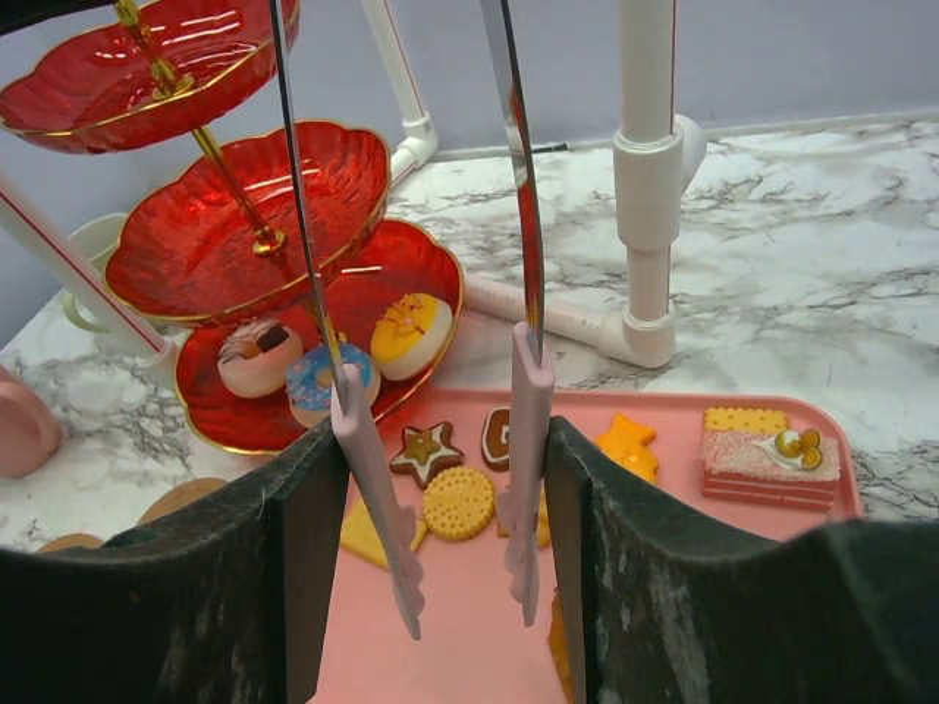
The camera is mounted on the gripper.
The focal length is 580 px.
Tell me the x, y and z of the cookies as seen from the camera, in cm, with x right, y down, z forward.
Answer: -1.0, 9.1, 36.0
